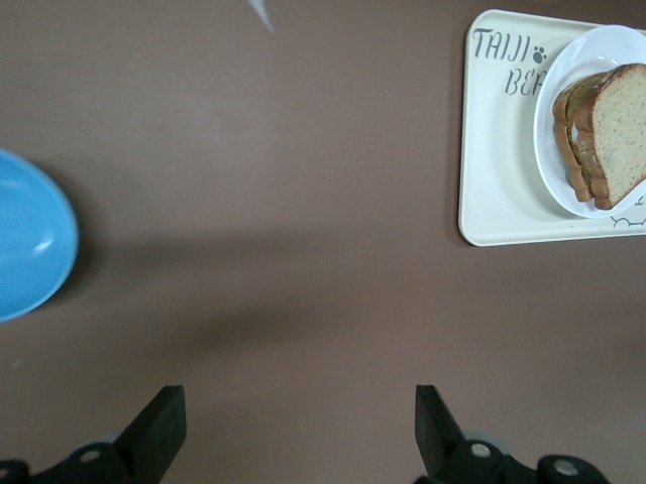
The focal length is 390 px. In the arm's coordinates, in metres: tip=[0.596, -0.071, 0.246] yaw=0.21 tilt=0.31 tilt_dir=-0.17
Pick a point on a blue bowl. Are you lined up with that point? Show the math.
Blue bowl: pixel (38, 231)
Going straight down, the gripper lands at: (246, 262)
Error right in the picture ≈ -0.172 m
Error up in the picture ≈ 0.046 m
Picture right, in the arm's axes = (cos(yaw), sin(yaw)) = (cos(0.21), sin(0.21)) = (0.978, 0.208)
Picture up, in the arm's axes = (-sin(yaw), cos(yaw)) = (-0.208, 0.978)
Move = error right * picture right + error up * picture up = -0.172 * (0.978, 0.208) + 0.046 * (-0.208, 0.978) = (-0.178, 0.009) m
Target = tip + move = (0.596, -0.071) + (-0.178, 0.009) = (0.418, -0.062) m
Distance to move = sqrt((-0.178)^2 + 0.009^2) = 0.178 m
Lined up (within 0.02 m)? 0.178 >= 0.02, so no
